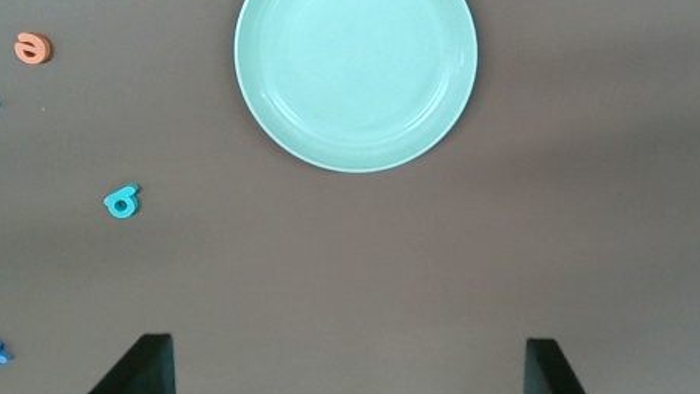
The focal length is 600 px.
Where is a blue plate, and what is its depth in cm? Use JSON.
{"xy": [354, 54], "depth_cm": 51.0}
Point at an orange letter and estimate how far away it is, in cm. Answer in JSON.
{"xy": [31, 47], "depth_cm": 49.7}
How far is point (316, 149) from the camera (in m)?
0.52
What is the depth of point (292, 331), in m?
0.59
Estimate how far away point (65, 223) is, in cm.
55.0
